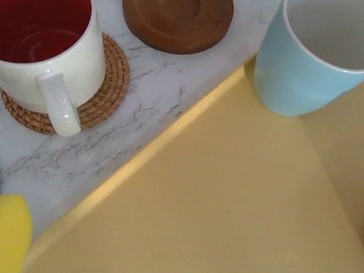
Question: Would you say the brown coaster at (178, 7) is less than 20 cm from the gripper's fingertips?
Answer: no

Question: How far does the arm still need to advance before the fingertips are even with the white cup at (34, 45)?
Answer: 20.6 cm

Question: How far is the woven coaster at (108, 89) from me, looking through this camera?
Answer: 29.1 cm

